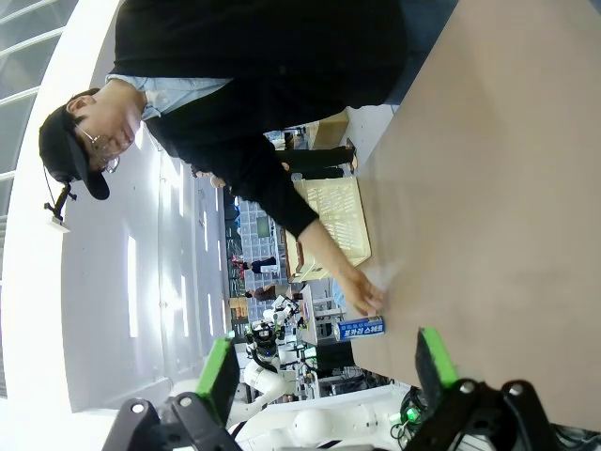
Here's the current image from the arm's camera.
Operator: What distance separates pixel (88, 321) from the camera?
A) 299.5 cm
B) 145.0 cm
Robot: A) 299.5 cm
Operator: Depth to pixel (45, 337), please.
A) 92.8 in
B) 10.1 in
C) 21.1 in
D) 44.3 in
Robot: A) 92.8 in
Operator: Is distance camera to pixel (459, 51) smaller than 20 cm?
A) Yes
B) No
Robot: B) No
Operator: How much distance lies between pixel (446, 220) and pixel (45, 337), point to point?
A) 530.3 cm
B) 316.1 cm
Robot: B) 316.1 cm
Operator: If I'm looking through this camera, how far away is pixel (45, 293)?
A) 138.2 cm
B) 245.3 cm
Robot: B) 245.3 cm
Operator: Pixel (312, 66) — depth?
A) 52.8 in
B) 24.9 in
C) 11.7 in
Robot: B) 24.9 in
